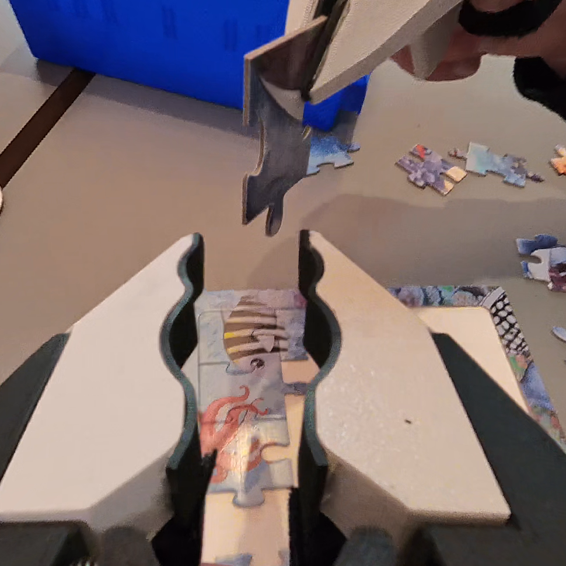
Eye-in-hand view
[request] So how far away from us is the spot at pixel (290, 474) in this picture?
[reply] 23.9 centimetres
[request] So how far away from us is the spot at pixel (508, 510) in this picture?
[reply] 6.5 centimetres
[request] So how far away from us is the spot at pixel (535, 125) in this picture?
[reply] 43.0 centimetres
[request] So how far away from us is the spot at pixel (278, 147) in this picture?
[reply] 13.5 centimetres
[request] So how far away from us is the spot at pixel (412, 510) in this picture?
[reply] 6.4 centimetres
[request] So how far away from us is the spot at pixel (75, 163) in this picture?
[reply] 33.5 centimetres
